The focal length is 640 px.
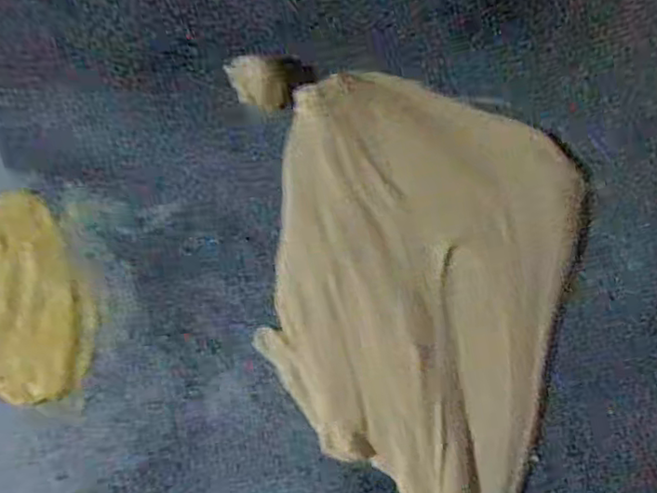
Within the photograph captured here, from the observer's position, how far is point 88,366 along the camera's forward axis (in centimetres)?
44.8

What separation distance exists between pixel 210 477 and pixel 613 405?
0.899ft

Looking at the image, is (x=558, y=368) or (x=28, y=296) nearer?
(x=558, y=368)

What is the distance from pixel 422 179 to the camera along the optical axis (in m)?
0.460

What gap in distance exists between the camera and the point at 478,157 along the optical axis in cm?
46.4

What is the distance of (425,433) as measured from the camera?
0.401 m

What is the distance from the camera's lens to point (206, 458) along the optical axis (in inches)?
16.53

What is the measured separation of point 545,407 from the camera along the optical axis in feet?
1.356

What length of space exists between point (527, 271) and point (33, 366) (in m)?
0.337

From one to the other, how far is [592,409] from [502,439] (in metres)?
0.067

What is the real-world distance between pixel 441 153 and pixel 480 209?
0.053 meters

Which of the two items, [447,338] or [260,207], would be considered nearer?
[447,338]

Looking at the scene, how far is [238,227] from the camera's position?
18.52 inches

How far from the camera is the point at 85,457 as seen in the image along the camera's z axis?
1.407ft

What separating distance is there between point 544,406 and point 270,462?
0.621 feet

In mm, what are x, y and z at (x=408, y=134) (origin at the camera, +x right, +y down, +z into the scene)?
(59, -82, 474)

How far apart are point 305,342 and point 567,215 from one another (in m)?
0.208

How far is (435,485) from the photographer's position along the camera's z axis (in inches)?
15.42

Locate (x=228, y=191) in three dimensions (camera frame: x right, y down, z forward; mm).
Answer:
(-70, -39, 480)

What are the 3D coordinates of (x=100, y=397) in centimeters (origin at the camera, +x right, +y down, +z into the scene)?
(-14.9, 10.1, 44.2)
